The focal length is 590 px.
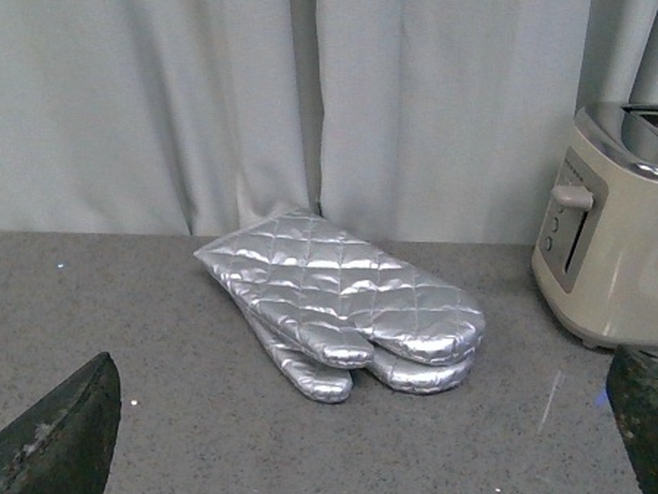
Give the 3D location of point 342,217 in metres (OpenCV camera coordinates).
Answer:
(0.014, -0.032, 0.657)

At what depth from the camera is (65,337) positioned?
1.687 ft

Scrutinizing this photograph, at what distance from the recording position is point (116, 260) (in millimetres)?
624

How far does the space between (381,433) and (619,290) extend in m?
0.235

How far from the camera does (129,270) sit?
61.0cm

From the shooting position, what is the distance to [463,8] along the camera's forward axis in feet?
1.839

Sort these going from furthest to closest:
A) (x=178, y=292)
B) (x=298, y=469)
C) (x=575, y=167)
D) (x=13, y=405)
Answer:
1. (x=178, y=292)
2. (x=575, y=167)
3. (x=13, y=405)
4. (x=298, y=469)

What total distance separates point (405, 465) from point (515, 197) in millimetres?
355

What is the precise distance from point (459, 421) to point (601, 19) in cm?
41.6

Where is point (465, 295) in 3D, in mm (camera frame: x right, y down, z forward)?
(121, 43, 526)

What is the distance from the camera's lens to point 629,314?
51.0 centimetres

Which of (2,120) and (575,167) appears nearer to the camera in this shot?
(575,167)

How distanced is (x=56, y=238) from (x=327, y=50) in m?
0.369

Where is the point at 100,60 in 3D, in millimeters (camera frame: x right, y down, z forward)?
(-226, -184, 571)

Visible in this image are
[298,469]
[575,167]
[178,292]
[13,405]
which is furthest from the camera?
[178,292]

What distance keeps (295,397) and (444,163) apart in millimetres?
315

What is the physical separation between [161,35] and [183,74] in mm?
41

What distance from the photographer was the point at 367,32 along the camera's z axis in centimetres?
54.8

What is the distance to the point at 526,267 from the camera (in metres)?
0.662

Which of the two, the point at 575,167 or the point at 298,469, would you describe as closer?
the point at 298,469

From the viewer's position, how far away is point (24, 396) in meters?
0.452

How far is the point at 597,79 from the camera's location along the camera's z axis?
2.022ft

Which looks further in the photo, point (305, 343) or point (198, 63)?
point (198, 63)
